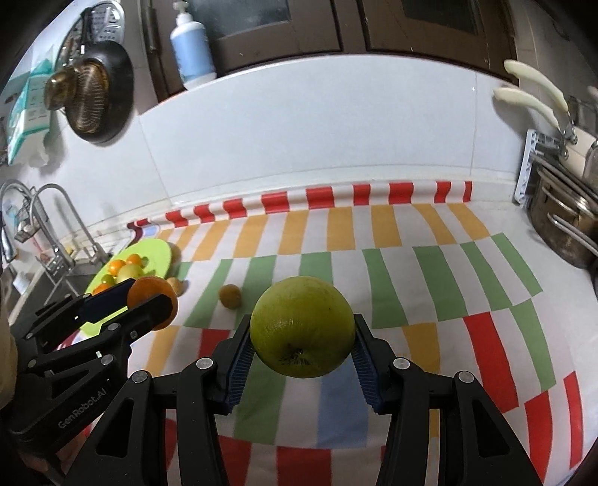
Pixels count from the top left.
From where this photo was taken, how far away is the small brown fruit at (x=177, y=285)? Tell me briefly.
About 27.2cm from the camera.
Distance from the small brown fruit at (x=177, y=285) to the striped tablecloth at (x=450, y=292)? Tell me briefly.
33.4cm or so.
